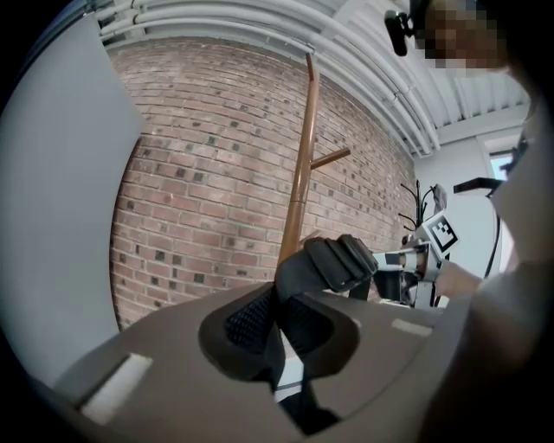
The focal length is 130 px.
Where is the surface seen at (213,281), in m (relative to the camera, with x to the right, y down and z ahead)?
(-0.263, 0.258, 0.489)

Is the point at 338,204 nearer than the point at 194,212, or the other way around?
the point at 194,212

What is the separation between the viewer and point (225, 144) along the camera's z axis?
1.646ft

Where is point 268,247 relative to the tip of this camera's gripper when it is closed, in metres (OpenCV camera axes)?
(-0.039, 0.064, 0.459)

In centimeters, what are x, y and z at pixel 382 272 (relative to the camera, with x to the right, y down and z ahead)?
(18.1, 8.9, 17.7)

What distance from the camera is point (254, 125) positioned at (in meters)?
0.541

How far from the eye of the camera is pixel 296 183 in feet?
0.791

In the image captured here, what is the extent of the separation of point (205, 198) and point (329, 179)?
63.1 cm

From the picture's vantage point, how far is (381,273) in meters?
0.179

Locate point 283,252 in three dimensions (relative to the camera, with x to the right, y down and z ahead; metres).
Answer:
(0.014, 0.058, 0.233)

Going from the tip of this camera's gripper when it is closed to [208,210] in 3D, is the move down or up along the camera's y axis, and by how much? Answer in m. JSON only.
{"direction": "up", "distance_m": 0.094}

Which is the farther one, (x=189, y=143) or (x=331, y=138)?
(x=331, y=138)

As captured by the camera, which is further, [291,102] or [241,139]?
[291,102]

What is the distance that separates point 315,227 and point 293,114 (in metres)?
0.642

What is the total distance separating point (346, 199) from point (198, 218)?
30.96 inches

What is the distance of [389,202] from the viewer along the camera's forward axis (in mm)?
926

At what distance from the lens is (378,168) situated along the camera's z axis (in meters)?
0.874

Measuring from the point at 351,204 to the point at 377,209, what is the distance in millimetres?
326

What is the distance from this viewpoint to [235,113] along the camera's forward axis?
1.674 ft

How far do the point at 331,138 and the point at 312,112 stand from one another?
561mm

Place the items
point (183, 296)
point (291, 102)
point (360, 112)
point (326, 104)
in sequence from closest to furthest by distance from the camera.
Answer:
point (183, 296) → point (291, 102) → point (326, 104) → point (360, 112)

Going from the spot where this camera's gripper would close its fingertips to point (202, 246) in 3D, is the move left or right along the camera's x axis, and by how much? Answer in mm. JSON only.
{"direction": "left", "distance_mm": 301}

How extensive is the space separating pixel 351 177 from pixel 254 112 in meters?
0.686

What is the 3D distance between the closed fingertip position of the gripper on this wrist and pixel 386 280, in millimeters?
205

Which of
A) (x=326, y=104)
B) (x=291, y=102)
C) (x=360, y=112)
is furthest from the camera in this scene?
(x=360, y=112)

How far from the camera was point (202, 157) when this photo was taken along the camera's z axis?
0.473 meters

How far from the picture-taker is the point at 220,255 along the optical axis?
0.502 meters
